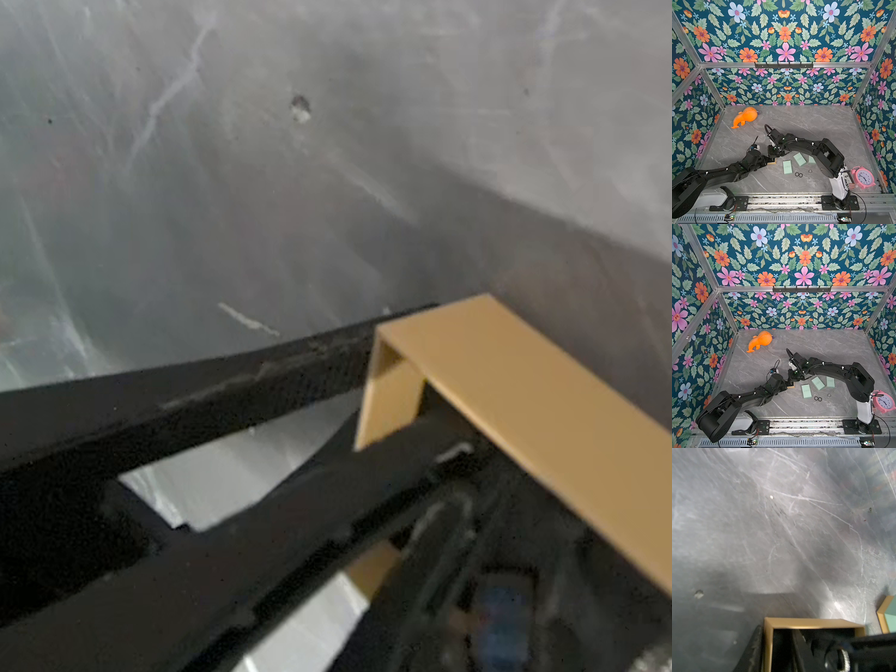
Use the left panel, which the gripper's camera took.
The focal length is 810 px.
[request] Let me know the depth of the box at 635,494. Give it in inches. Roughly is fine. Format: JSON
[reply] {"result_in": 4}
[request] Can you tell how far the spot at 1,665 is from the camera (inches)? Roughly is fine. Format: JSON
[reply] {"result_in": 4}
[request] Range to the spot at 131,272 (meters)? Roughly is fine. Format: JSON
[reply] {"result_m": 0.21}
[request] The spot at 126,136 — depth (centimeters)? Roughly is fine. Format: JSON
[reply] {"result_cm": 19}
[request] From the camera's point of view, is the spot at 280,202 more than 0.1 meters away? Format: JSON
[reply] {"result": true}
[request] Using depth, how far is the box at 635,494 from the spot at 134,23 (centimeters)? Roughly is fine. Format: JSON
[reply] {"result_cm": 14}
